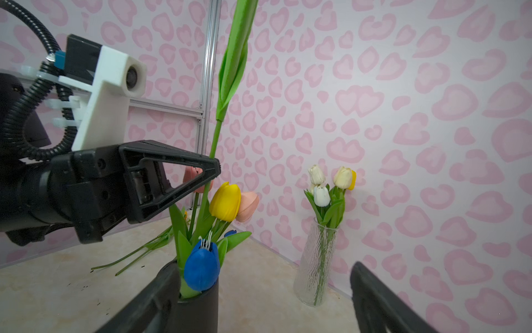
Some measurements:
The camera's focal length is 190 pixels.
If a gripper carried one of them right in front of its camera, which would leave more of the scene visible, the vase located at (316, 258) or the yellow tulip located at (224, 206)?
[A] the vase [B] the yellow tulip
[B]
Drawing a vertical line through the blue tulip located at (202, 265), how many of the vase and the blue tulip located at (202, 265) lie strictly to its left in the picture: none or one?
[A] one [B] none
[B]
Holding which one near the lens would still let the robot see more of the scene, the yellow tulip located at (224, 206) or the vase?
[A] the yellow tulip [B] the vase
[A]
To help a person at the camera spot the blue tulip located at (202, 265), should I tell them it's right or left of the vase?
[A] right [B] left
[B]
